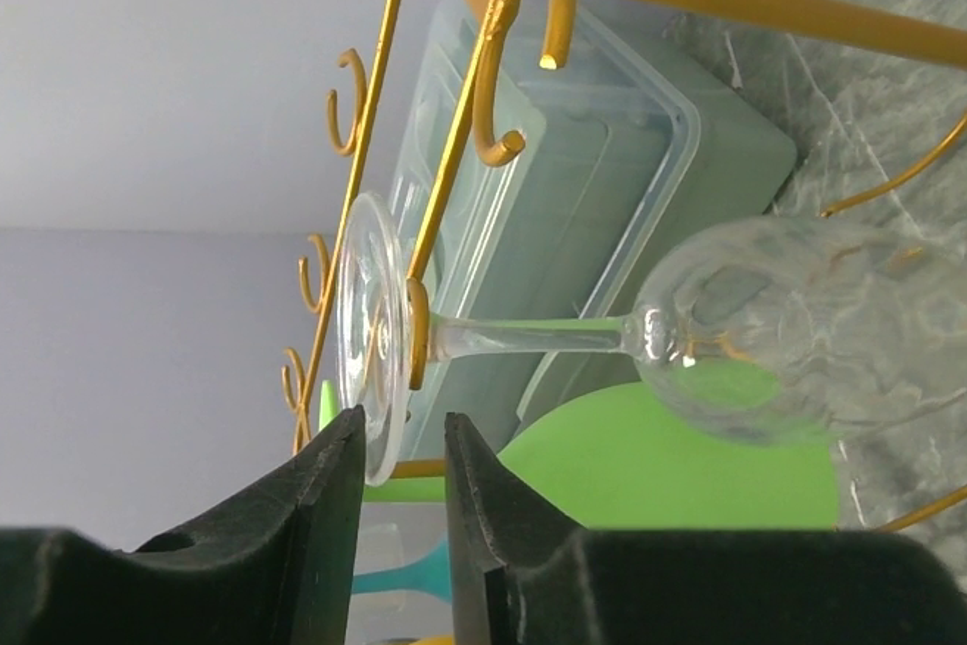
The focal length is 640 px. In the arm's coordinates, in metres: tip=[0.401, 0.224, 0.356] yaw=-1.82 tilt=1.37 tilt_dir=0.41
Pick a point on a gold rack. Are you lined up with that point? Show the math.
Gold rack: at (864, 36)
Where the gripper would land if it went straight down: (685, 413)
Error right in the image ≈ 0.014 m
Error up in the image ≈ 0.107 m
Image right, in the arm's axes = (cos(yaw), sin(yaw)) = (cos(-1.82), sin(-1.82)) = (-0.247, -0.969)
Image up, in the arm's axes = (-sin(yaw), cos(yaw)) = (0.969, -0.247)
Move = error right · image right + error up · image up = 0.014 · (-0.247, -0.969) + 0.107 · (0.969, -0.247) = (0.100, -0.040) m
Target = tip + move = (0.401, 0.224) + (0.100, -0.040) = (0.501, 0.184) m
Length of the move = √(0.100² + (-0.040)²) = 0.108 m
Lined up (within 0.02 m)? 0.108 ≥ 0.02, so no
